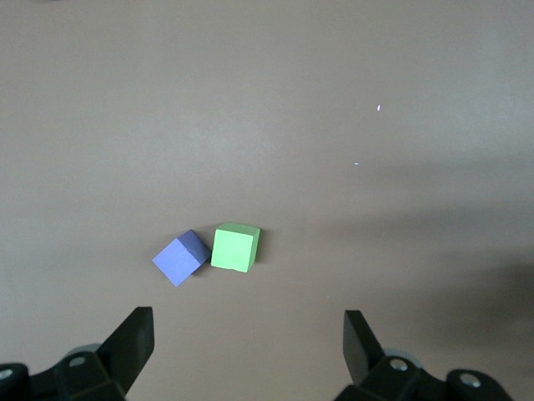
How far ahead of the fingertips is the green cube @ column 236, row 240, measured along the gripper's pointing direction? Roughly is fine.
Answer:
around 334 mm
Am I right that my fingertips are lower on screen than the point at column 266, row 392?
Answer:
no
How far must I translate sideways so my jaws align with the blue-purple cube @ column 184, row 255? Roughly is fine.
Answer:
125 mm left
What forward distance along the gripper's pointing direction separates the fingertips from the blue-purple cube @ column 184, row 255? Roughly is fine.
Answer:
around 348 mm
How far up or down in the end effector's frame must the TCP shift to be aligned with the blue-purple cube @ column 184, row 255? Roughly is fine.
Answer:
50 mm down
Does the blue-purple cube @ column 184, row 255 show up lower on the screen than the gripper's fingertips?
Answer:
no
